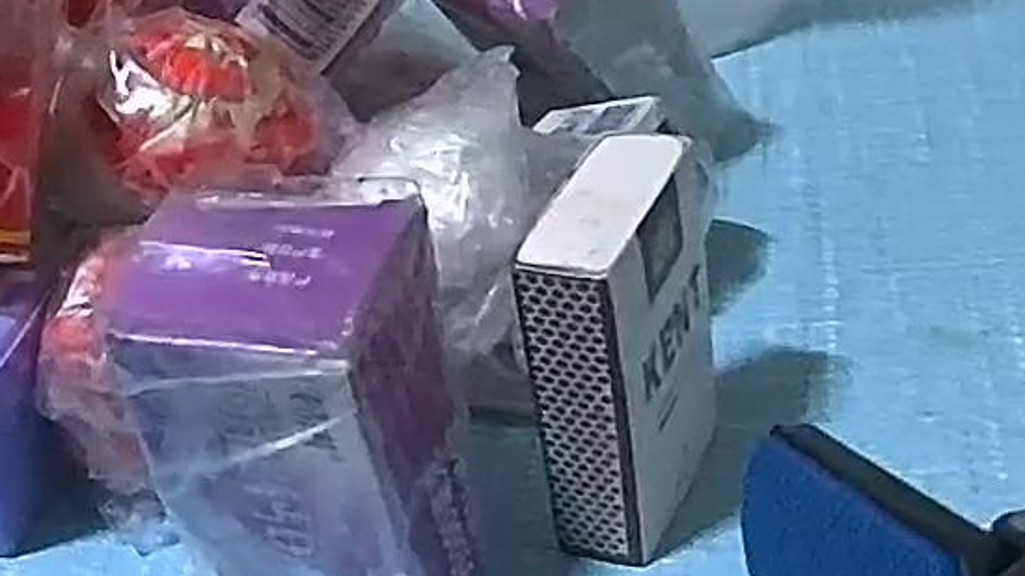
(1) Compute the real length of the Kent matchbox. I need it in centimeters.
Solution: approx. 6.4 centimetres
